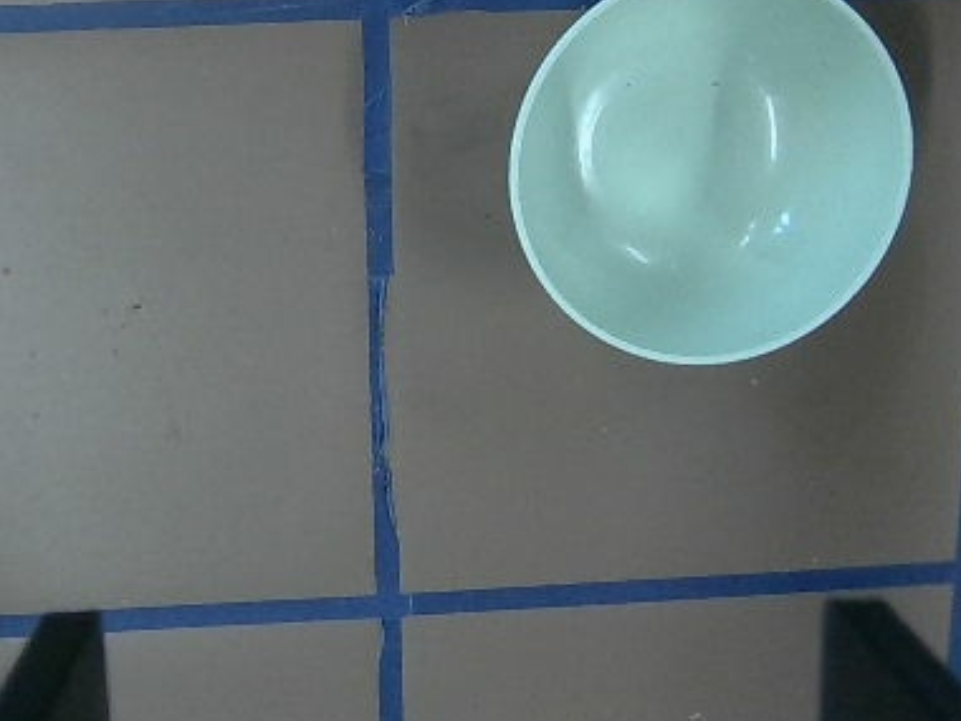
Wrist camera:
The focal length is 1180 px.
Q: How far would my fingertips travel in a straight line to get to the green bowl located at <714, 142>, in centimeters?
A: 31.7 centimeters
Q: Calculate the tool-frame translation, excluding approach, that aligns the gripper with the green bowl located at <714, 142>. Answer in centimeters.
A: right: 11.7 centimeters, then up: 5.0 centimeters
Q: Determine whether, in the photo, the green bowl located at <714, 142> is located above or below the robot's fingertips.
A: above
